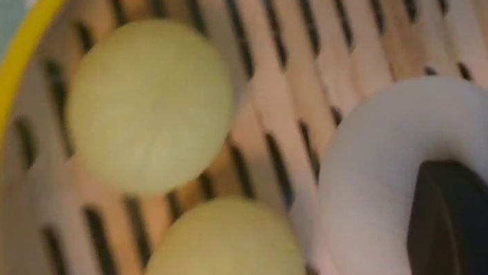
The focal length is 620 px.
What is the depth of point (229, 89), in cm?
21.2
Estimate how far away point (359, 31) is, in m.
0.24
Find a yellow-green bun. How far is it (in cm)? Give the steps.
Position in the image: (149, 103)
Edges: (73, 144), (226, 68)
Apparent span = √((226 − 73)² + (144 − 68)²) = 171 px
Physical span ≈ 5.6 cm
Distance from the camera = focal length × physical span / apparent span = 620 × 5.6 / 171 = 20.3 cm
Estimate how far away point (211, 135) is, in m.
0.20
